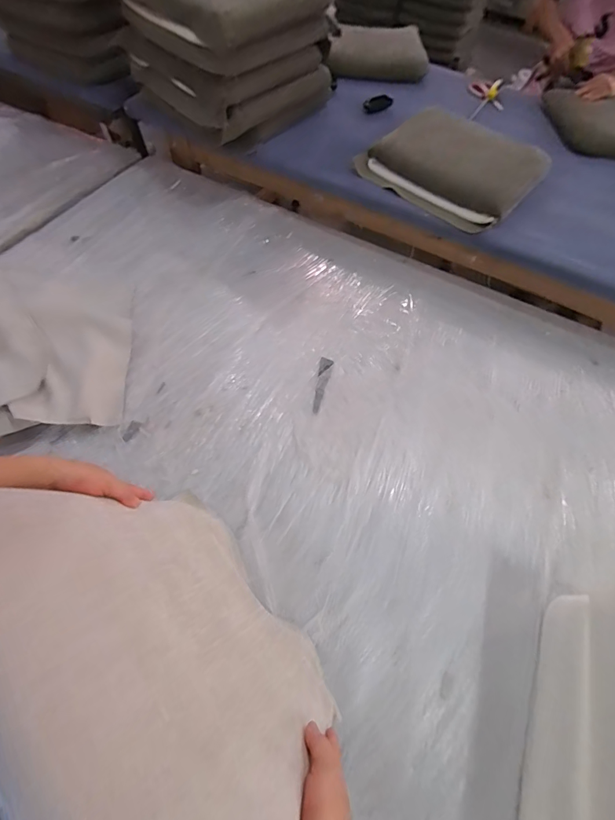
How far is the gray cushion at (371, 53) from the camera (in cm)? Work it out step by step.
Edges: (327, 58), (428, 58)
True size ≈ 38.6 cm
Apparent size = 428 − 327 = 101 px
Focal length ≈ 380 px
Depth = focal length × true size / apparent size = 380 × 38.6 / 101 = 145.2 cm
